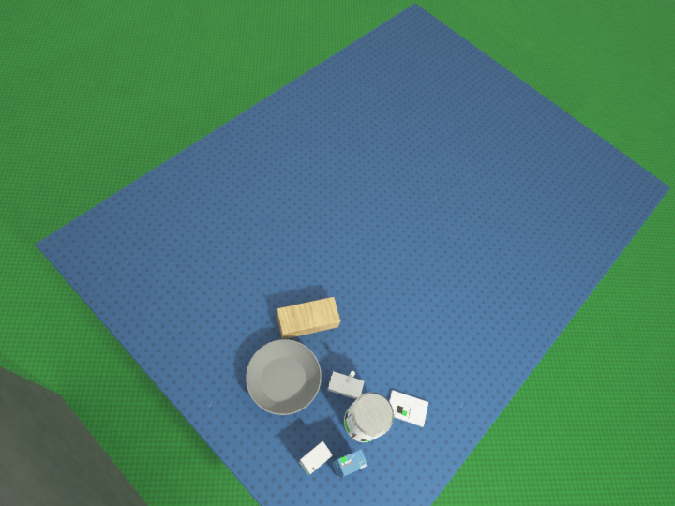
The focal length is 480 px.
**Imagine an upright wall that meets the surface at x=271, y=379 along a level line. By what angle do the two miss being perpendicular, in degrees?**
0 degrees

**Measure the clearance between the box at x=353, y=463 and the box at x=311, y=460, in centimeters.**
0.9 centimetres

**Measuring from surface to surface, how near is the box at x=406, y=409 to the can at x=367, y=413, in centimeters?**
1.1 centimetres

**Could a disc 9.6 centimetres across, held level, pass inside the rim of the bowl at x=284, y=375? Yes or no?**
yes

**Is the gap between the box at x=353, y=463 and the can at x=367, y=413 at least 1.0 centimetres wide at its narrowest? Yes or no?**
yes

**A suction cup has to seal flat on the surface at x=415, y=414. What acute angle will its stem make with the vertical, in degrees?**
0 degrees

